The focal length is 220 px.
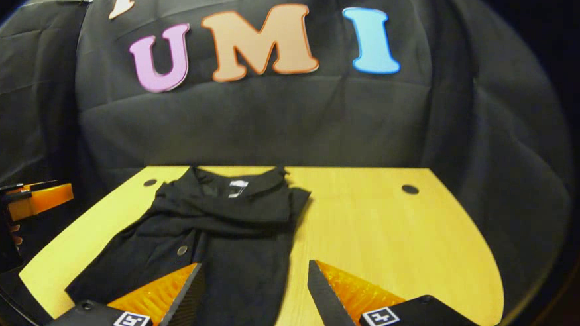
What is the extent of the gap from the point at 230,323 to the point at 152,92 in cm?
89.5

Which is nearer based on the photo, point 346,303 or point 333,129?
point 346,303

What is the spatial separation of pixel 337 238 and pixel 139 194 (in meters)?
0.594

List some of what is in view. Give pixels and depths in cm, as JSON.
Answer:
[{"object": "cloth wall", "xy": [262, 126], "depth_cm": 75.8}, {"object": "garment", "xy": [222, 259], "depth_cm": 32.6}]

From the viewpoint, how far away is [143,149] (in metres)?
0.801

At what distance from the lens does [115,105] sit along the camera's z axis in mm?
721

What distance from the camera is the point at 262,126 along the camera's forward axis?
2.490 feet

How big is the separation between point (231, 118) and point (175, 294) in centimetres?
73.2

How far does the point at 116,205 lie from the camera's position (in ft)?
1.584

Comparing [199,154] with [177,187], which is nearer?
[177,187]

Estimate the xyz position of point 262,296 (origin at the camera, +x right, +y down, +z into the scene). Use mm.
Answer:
(-32, 215, 257)

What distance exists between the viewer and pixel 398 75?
646 millimetres

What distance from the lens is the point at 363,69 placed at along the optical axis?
0.659m

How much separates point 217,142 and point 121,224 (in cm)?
48.5

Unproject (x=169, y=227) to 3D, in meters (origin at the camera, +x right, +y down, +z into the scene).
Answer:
(-0.242, 0.144, 0.375)

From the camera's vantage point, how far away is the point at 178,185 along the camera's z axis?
590mm

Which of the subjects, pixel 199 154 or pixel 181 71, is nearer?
pixel 181 71

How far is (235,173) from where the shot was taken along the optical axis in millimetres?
728
